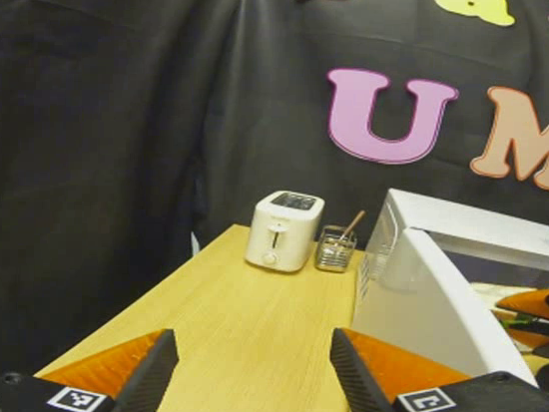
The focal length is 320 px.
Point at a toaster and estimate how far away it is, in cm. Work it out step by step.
Pixel: (281, 229)
Edges: (251, 220), (312, 240)
Apparent size = √((312 − 251)² + (240 − 220)²) = 64 px
Physical size ≈ 12.6 cm
Distance = focal length × physical size ÷ apparent size = 320 × 12.6 ÷ 64 = 63.0 cm
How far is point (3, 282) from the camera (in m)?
0.36
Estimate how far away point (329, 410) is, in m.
0.31
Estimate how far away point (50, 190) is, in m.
0.42
